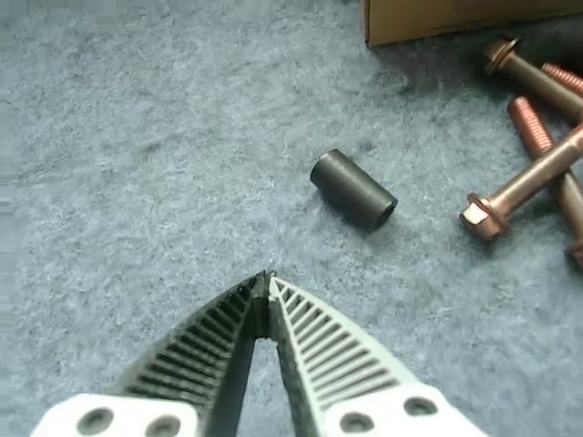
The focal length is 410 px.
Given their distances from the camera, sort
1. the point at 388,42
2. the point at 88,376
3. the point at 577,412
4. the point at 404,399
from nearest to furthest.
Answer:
the point at 404,399
the point at 577,412
the point at 88,376
the point at 388,42

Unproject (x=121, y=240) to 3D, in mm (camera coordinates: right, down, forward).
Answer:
(-78, 10, 190)

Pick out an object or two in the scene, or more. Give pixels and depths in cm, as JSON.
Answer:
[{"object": "loose sleeve", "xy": [354, 188], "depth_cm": 16.2}]

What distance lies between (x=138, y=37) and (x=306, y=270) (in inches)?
6.38

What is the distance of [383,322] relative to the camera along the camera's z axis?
159 millimetres

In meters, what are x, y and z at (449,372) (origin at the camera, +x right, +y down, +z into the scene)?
(0.057, 0.056, 0.149)

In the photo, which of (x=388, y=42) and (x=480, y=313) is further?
(x=388, y=42)

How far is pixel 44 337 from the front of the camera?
0.594ft

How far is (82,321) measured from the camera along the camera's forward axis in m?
0.180

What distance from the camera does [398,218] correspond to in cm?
17.1

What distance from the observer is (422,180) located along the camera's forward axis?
174 mm

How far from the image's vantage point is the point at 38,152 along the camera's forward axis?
8.45 inches

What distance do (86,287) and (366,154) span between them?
0.139 meters

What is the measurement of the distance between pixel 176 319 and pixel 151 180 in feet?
0.222

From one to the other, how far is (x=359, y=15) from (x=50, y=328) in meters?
0.207

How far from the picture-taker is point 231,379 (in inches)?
3.71

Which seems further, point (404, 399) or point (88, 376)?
point (88, 376)

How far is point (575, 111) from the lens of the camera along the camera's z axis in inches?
6.48
